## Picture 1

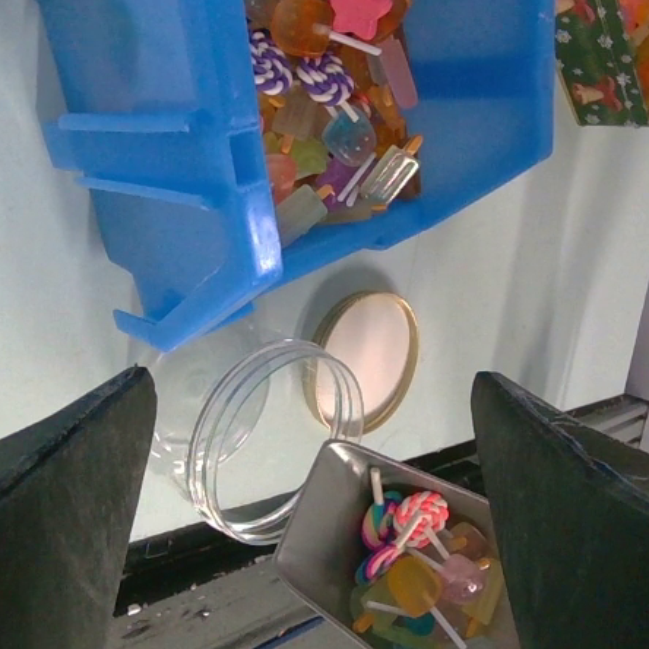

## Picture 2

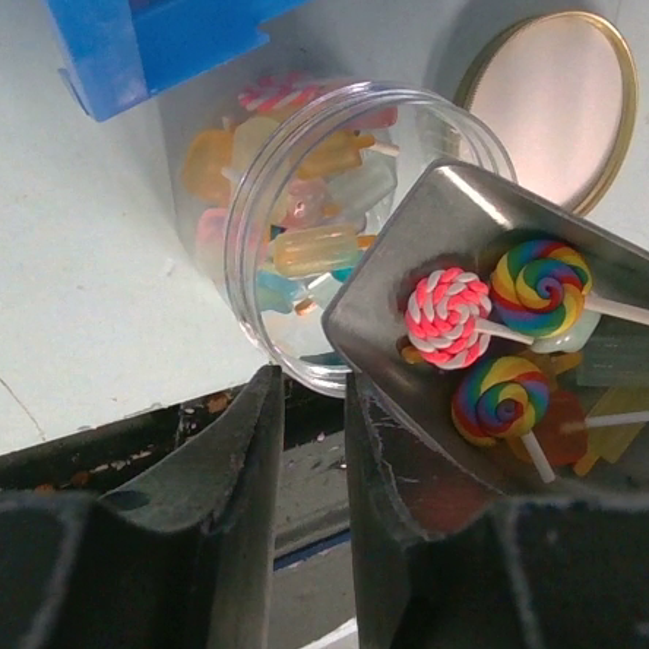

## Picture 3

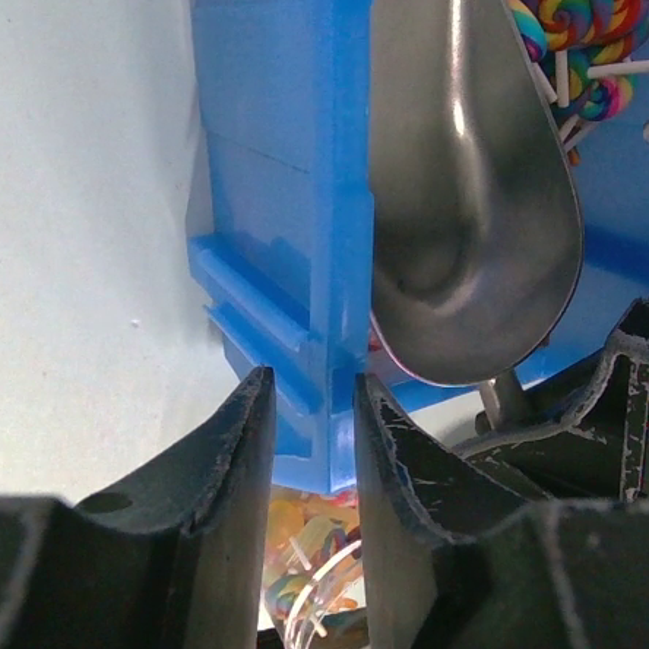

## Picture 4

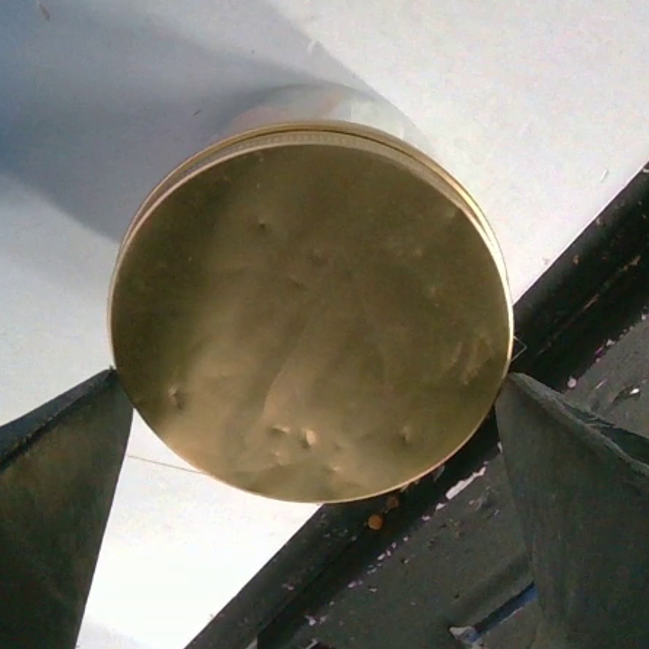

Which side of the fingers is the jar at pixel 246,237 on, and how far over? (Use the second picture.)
0.6 in to the left

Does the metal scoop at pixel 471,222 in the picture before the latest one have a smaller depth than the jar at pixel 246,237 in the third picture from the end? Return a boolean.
false

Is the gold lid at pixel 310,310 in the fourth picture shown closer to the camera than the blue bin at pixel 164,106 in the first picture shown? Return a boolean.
true

